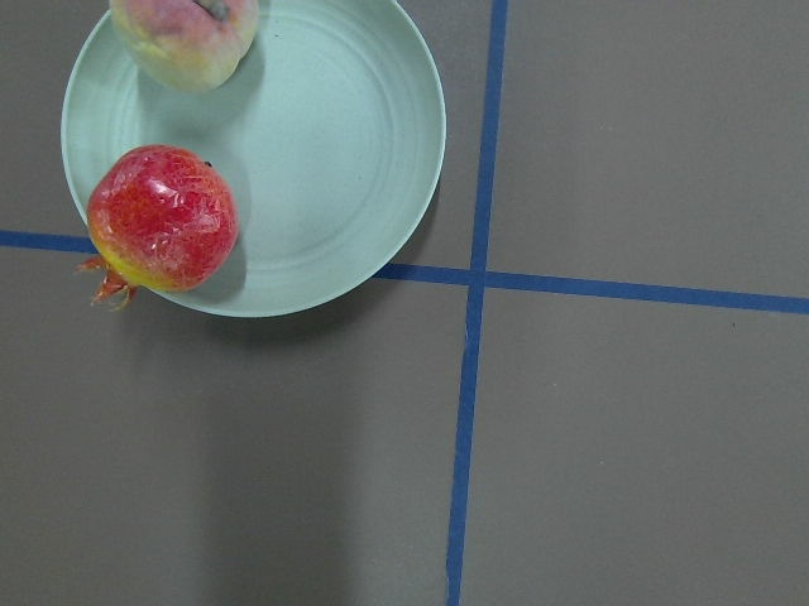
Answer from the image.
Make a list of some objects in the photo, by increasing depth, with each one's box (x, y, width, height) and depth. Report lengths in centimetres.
- red pomegranate: [78, 145, 161, 162], 29.9 cm
- light green plate: [62, 0, 384, 317], 37.6 cm

